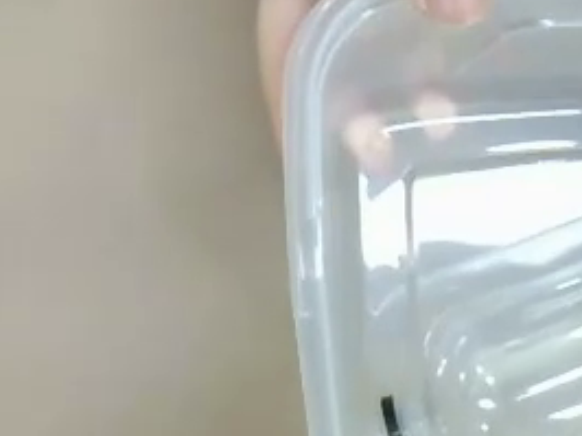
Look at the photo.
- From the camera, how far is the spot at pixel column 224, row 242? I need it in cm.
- 37.5 centimetres.
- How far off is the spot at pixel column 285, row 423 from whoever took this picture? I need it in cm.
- 36.6 centimetres.
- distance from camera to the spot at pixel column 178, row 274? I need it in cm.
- 37.1 centimetres.
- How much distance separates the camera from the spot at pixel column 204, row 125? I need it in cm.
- 38.1 centimetres.
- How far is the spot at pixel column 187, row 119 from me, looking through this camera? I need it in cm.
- 38.1 centimetres.
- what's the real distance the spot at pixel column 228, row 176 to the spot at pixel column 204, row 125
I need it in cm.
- 2.7 centimetres.
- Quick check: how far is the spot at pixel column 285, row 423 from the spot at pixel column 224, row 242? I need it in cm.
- 9.0 centimetres.
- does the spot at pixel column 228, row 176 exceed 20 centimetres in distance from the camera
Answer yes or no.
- Yes.
